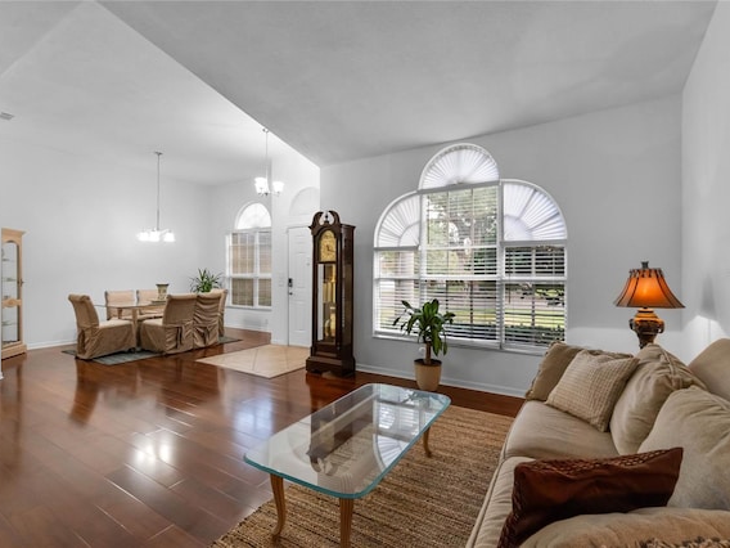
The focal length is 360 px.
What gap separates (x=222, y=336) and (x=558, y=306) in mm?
5830

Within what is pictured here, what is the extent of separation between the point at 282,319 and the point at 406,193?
3.25m

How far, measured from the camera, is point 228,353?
5655 millimetres

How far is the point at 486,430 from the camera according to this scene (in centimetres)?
290

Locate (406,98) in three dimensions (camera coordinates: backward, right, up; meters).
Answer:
(-3.41, 0.39, 1.64)

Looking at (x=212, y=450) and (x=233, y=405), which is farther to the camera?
(x=233, y=405)

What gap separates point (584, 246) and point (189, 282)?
25.2ft

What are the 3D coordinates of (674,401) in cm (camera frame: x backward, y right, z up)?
(-134, 112, -46)

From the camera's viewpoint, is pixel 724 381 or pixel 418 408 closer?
pixel 724 381

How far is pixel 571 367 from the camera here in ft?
7.25

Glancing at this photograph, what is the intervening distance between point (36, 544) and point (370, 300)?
3496mm

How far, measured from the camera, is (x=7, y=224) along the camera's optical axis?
553cm

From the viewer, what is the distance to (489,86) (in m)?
3.13

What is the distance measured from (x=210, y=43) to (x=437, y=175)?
2.59 m

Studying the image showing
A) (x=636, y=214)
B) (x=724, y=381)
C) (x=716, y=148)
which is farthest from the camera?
(x=636, y=214)

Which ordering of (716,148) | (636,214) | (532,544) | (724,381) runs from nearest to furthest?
(532,544)
(724,381)
(716,148)
(636,214)

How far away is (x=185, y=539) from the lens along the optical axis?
5.62 ft

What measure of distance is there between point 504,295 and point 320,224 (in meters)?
2.38

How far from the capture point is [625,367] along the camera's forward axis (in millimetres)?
1907

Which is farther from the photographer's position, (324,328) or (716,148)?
(324,328)

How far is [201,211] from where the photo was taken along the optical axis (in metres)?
8.39

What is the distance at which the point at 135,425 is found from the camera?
117 inches

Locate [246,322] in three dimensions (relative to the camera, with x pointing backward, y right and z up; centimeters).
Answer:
(-799, -262, -106)
